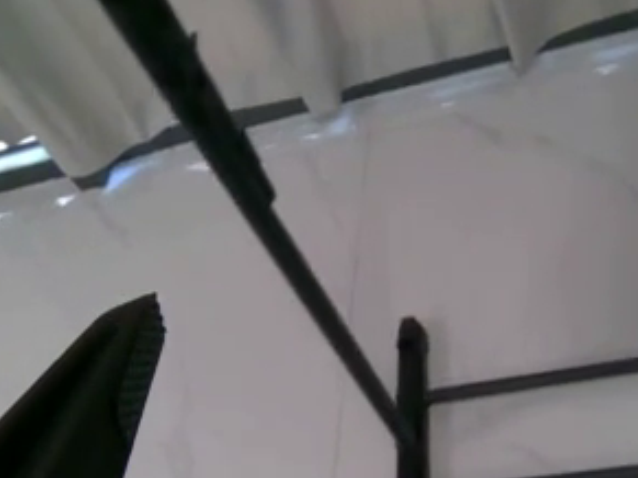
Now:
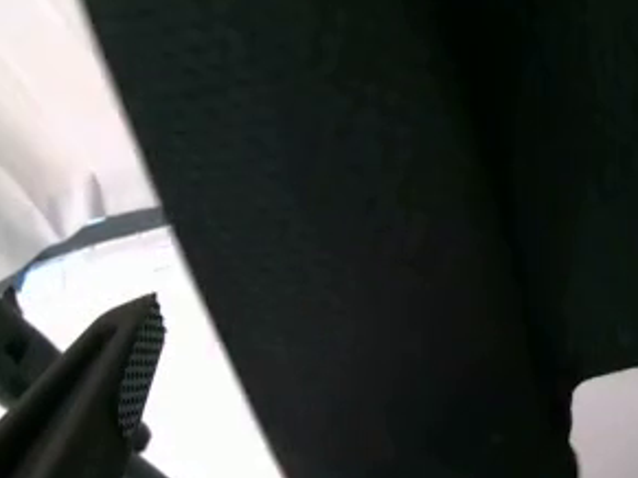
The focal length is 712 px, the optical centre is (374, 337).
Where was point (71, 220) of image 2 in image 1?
[154, 122]
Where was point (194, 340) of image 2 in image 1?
hidden
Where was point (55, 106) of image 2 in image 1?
hidden
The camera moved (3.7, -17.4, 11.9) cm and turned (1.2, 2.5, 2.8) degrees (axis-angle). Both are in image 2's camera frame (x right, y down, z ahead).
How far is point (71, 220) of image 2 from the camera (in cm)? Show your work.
In image 1: (154, 122)
Lens distortion: small
Corrected for the turn = (154, 122) rotated by (-1.2, -2.5, -2.8) degrees = (111, 147)
Disparity in y = 147 - 220 = -73 px
Pixels from centre = 147 - 337 = -190 px
Depth = (focal length * move down - pixels from centre * move ahead) / disparity = (712 * (-17.4) - (-190) * 11.9) / (-73) = (-12388.8 - (-2261)) / (-73) = -10127.8 / (-73) = 138.7 cm
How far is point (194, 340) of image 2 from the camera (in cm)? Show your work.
In image 1: hidden, so can't triangulate
Depth ≈ 116.3 cm
